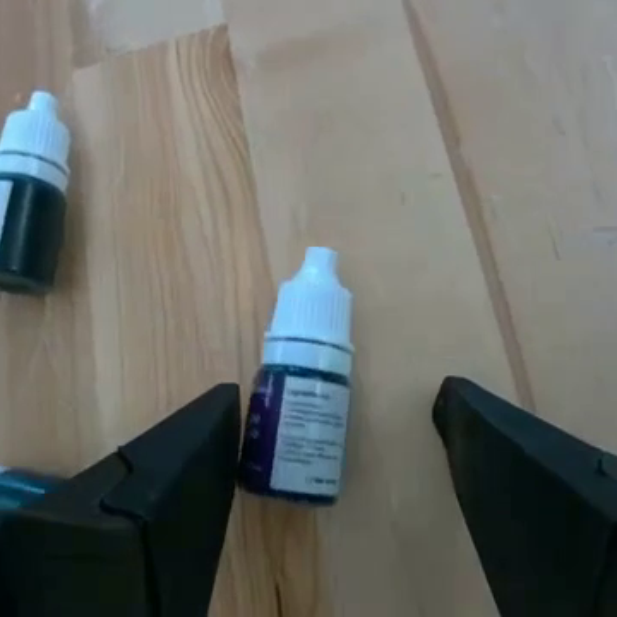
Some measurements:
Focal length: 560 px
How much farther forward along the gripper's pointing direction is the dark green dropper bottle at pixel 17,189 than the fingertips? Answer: 1.5 cm.
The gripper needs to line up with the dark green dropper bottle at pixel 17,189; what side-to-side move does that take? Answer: That's 6.5 cm left.
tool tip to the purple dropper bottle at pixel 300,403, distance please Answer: Roughly 1.7 cm.
